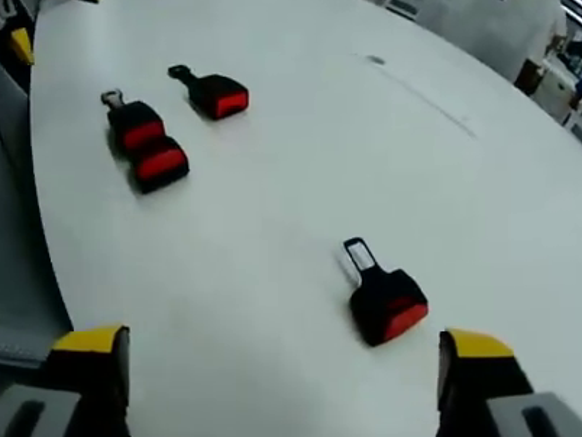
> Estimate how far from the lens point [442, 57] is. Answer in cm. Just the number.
69.1
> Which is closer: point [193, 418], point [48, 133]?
point [193, 418]
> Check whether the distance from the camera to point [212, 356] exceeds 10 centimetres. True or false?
True.
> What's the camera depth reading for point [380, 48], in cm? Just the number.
60.1
